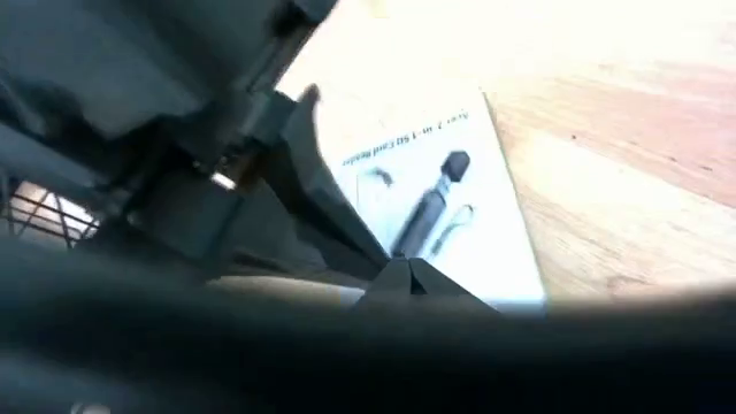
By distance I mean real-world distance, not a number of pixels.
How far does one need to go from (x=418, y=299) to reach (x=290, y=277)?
4.9 cm

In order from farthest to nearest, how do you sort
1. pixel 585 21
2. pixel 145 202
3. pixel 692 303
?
pixel 585 21 → pixel 692 303 → pixel 145 202

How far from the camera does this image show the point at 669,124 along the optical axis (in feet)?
0.45

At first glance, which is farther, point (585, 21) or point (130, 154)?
point (585, 21)

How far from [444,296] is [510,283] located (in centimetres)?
8.2

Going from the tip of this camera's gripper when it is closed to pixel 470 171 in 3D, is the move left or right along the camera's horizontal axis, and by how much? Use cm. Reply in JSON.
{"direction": "right", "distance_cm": 3.6}

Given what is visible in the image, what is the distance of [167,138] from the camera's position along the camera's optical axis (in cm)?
9.3

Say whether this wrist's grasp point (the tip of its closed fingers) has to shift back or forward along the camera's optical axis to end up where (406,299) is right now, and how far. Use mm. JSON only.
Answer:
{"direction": "back", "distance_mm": 31}

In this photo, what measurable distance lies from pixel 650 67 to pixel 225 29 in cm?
16.2

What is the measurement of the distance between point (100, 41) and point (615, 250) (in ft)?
0.52

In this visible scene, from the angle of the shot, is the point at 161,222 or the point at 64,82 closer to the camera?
the point at 64,82

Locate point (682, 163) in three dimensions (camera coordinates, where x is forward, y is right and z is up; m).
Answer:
(0.131, 0.112, 0.016)

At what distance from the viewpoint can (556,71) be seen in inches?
6.54

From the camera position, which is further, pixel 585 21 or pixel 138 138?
pixel 585 21

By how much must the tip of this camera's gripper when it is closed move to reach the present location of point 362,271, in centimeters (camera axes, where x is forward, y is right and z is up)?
(2.7, -1.3, -0.4)

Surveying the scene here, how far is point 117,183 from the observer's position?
0.09m

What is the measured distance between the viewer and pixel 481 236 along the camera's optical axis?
0.16m

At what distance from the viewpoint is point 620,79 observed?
0.15 meters

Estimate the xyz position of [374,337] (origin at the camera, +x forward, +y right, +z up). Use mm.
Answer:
(62, 1, -21)

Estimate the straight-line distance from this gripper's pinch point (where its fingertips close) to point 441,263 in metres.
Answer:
0.06

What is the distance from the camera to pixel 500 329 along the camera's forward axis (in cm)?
6.5

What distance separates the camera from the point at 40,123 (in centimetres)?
7.9

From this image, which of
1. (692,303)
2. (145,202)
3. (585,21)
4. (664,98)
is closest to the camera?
(145,202)

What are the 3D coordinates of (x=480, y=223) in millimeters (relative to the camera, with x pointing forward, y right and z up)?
(162, 48, -6)

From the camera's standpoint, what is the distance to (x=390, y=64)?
0.22 metres

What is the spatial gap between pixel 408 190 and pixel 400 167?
14mm

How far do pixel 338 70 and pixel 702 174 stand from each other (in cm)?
19.3
